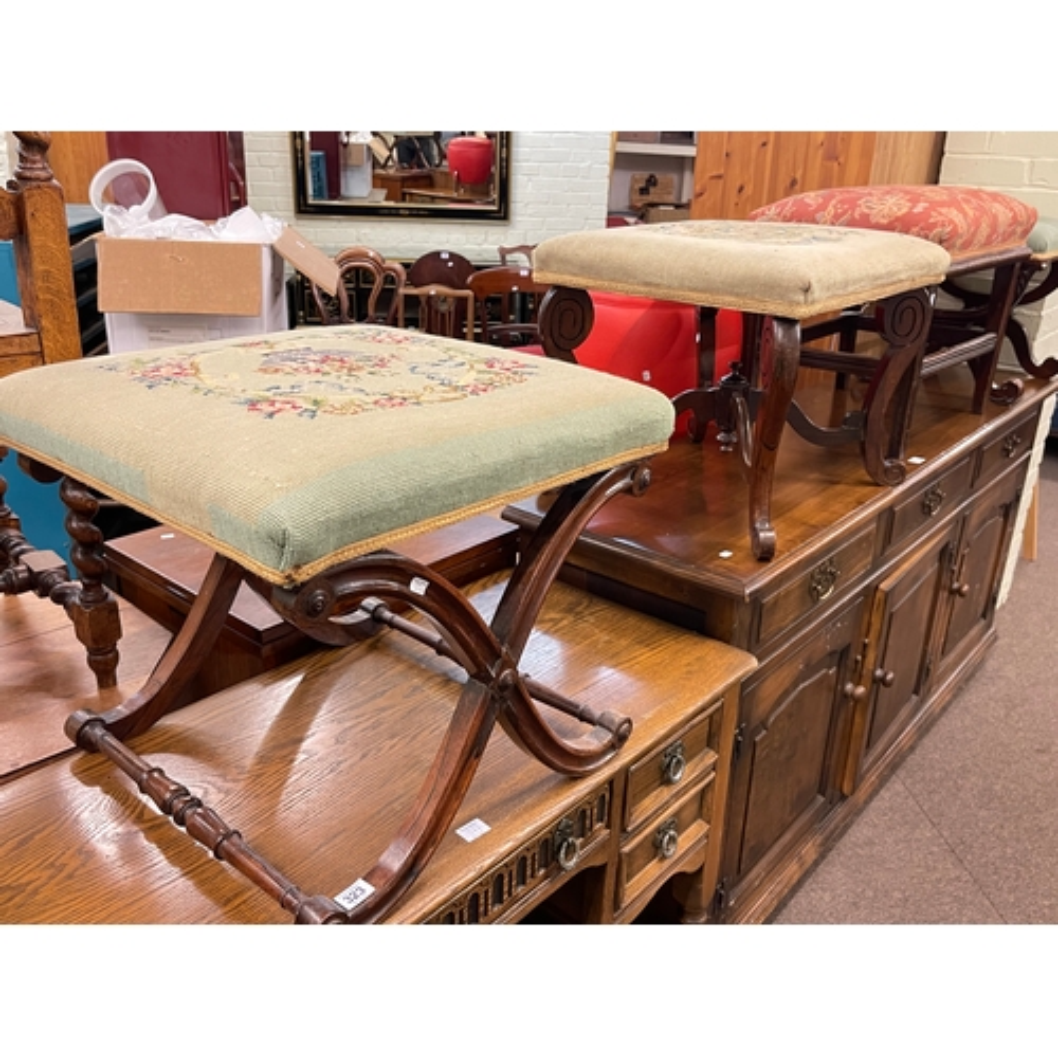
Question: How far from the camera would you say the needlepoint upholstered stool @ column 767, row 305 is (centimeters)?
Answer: It's about 186.5 centimeters away.

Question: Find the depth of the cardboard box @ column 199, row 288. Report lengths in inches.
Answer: The cardboard box @ column 199, row 288 sits about 113.7 inches away.

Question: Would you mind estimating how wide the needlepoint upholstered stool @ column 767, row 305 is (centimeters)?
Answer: roughly 51.6 centimeters

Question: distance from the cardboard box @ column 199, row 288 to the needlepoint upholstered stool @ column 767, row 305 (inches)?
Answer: Around 54.8 inches.

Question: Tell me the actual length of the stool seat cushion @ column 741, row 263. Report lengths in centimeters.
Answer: 53.2 centimeters, roughly.

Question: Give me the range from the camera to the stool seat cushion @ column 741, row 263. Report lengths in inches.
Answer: 74.2 inches from the camera.

